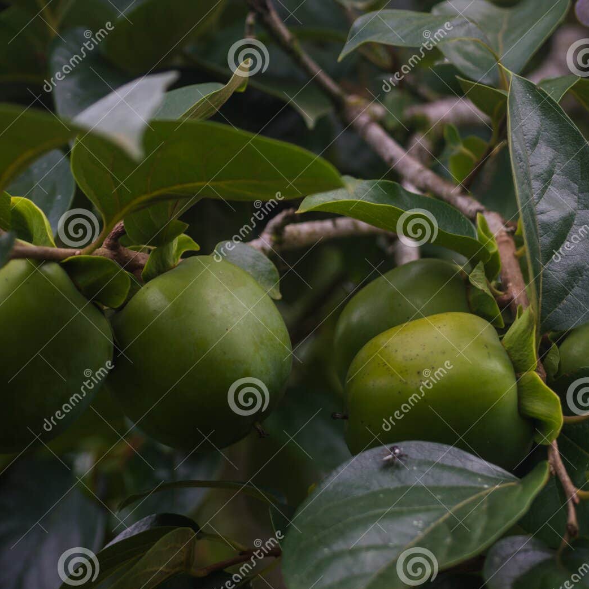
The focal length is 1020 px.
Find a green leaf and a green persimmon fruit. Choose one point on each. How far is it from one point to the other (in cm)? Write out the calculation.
Green leaf: at (400, 520), depth ≈ 35.0 cm
Green persimmon fruit: at (16, 360), depth ≈ 36.1 cm
Offset across the image ≈ 14.6 cm
Depth offset = 36.1 − 35.0 = 1.1 cm
Distance = √(offset across the image² + depth offset²) = √(14.6² + 1.1²) = 14.6 cm
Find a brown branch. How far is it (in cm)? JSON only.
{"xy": [566, 489], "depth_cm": 37.0}
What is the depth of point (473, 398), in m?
0.380
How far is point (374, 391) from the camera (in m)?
0.391
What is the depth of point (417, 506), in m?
0.357
